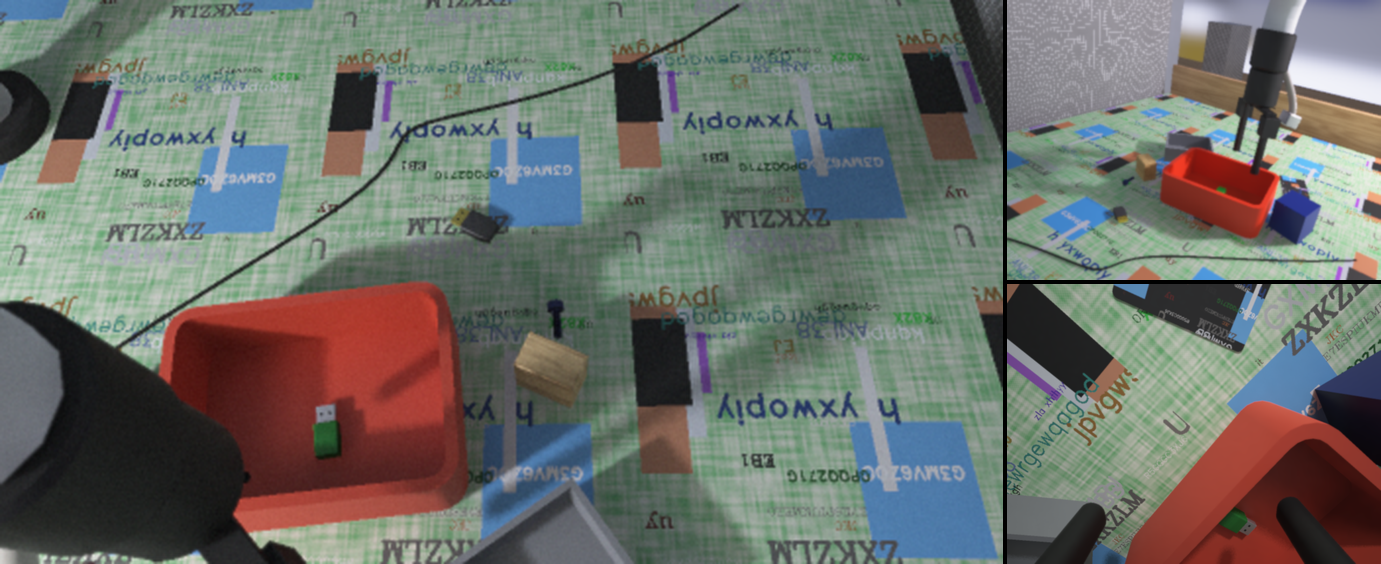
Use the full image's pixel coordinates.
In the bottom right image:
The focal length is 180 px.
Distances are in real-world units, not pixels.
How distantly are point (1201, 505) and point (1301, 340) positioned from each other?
4.79 inches

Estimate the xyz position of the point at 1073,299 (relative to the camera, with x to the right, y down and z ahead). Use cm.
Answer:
(-7.1, -7.3, 10.8)

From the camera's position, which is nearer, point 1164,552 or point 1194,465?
point 1164,552

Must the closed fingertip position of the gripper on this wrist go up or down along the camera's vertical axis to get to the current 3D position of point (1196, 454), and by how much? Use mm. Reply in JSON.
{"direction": "up", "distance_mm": 20}

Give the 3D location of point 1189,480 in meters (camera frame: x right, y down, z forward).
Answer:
(-0.004, 0.041, 0.134)

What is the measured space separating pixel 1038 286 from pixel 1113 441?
0.100 metres

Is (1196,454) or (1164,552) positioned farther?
(1196,454)

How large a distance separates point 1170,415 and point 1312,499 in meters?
0.139

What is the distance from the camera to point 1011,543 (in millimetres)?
152

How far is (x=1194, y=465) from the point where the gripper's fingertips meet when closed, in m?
0.056

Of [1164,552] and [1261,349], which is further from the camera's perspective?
[1261,349]

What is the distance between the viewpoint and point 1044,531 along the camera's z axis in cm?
11.9

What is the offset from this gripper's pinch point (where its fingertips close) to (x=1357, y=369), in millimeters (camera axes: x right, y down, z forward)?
(109, -79, 32)

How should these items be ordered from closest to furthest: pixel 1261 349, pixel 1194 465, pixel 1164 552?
pixel 1164 552
pixel 1261 349
pixel 1194 465

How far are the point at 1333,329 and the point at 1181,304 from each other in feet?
0.330

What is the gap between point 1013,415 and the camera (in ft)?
0.412

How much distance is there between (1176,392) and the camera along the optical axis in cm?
12.7

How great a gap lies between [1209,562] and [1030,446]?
0.177 m

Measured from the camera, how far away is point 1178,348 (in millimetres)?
119

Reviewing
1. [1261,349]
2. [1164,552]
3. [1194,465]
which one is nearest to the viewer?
[1164,552]

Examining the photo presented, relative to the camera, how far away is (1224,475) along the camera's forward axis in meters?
0.099

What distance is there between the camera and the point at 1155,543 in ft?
0.384

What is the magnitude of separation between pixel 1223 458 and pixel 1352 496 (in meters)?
0.129

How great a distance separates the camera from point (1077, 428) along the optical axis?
0.429 ft

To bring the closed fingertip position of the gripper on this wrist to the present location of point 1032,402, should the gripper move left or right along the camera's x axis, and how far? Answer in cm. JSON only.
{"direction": "left", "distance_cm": 10.7}

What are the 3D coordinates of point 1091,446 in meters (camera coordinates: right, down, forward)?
(-0.075, 0.017, 0.135)

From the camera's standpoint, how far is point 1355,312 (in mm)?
119
